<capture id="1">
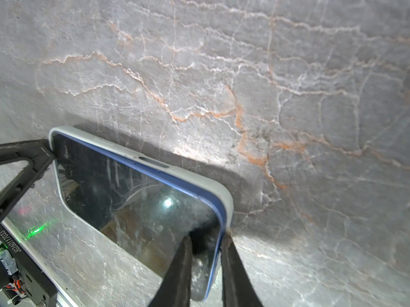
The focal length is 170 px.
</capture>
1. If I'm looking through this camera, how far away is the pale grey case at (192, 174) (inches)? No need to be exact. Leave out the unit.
4
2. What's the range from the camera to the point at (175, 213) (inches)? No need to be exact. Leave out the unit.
4
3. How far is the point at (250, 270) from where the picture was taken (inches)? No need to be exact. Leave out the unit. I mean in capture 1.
4
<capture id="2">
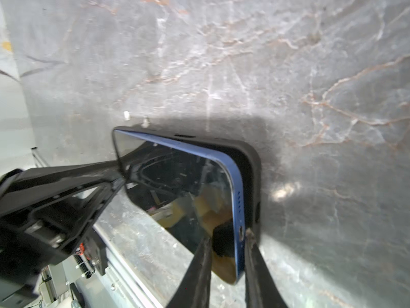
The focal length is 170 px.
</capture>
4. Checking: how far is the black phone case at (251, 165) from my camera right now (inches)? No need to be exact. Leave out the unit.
4
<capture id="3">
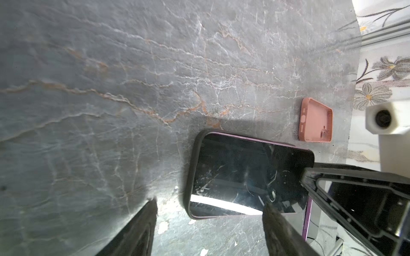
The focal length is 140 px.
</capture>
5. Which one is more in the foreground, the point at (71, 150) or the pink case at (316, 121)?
point at (71, 150)
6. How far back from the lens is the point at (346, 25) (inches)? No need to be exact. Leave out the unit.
15
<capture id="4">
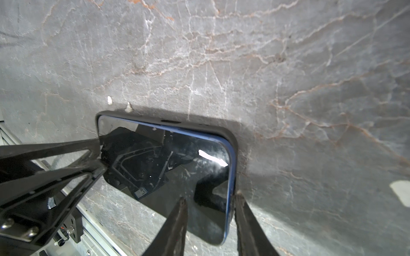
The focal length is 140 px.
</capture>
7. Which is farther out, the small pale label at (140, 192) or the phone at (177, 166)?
small pale label
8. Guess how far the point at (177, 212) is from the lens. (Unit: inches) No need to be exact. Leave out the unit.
3
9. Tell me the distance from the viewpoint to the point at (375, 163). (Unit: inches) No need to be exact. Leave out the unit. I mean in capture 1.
3
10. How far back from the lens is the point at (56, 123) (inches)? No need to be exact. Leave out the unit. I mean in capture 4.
9
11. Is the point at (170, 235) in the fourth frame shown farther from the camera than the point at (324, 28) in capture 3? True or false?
False.
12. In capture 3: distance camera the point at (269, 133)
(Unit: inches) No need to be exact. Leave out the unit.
8
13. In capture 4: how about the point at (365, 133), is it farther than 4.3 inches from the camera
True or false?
False.
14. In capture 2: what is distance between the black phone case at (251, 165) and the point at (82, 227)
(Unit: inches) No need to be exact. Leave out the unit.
7
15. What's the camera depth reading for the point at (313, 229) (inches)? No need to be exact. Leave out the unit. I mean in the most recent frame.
3
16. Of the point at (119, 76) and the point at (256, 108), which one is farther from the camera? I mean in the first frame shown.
point at (119, 76)
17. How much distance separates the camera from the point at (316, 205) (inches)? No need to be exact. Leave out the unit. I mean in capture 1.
3
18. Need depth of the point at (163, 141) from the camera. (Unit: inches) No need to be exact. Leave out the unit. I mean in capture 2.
5
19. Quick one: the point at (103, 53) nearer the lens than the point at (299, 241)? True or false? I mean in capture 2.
False.
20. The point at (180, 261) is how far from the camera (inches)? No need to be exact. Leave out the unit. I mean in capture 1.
3
